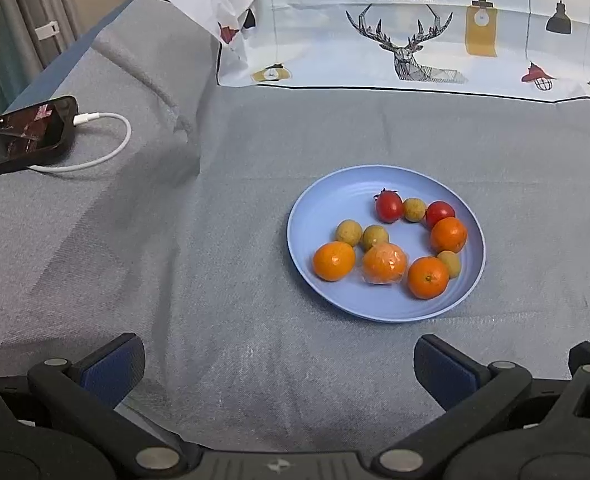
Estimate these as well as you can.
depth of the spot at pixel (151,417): 29.4 centimetres
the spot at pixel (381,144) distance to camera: 51.8 centimetres
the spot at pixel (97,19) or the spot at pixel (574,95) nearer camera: The spot at pixel (574,95)
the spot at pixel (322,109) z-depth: 57.1 centimetres
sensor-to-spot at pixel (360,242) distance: 40.6 centimetres
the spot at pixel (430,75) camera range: 62.8 centimetres
